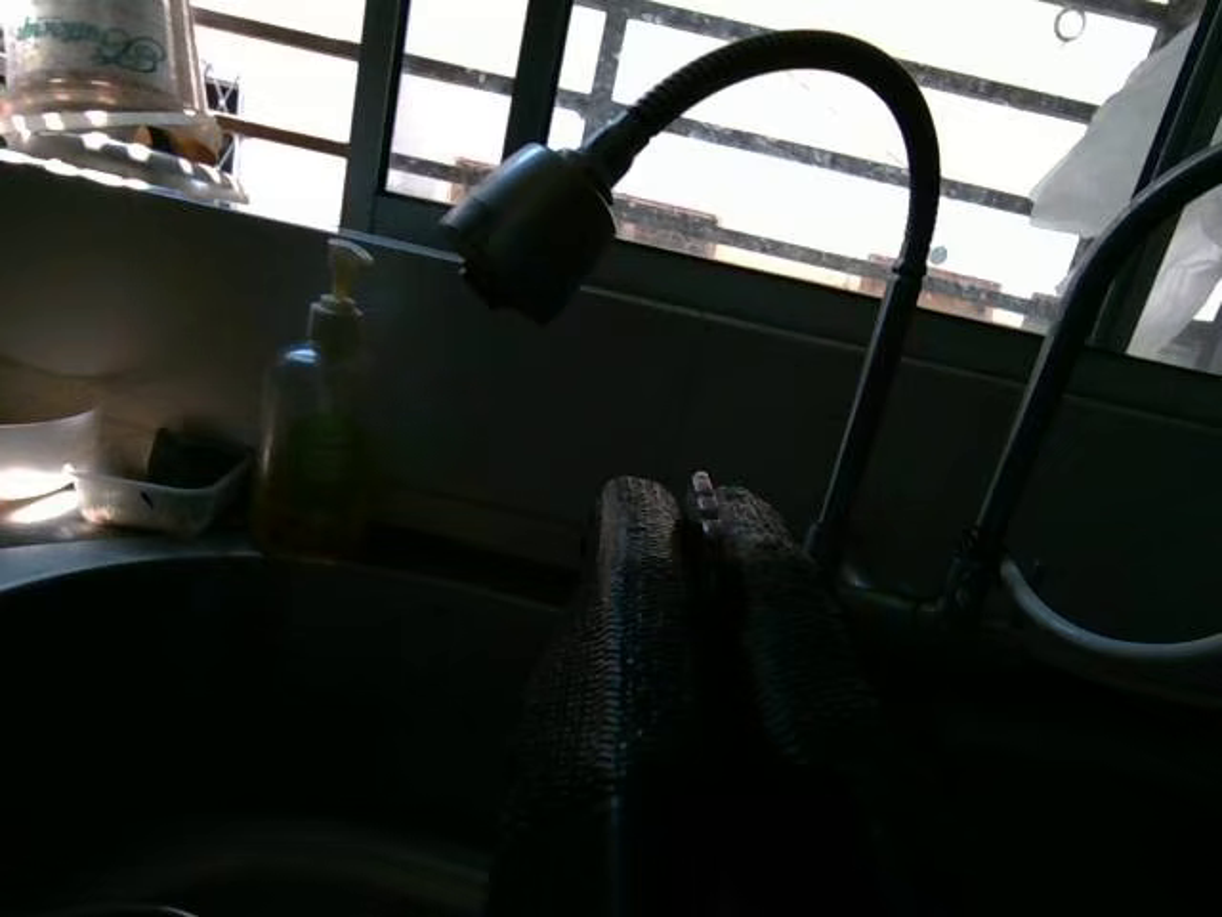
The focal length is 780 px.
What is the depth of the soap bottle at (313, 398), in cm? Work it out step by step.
Physical size ~ 15.7 cm
Edges: (311, 554), (315, 302)
Size in the image = sqrt((315 - 311)**2 + (554 - 302)**2) = 252 px
Distance = focal length * physical size / size in the image = 780 * 15.7 / 252 = 48.6 cm
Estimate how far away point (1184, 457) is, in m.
0.500
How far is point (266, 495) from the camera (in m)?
0.477
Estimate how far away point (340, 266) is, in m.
0.484
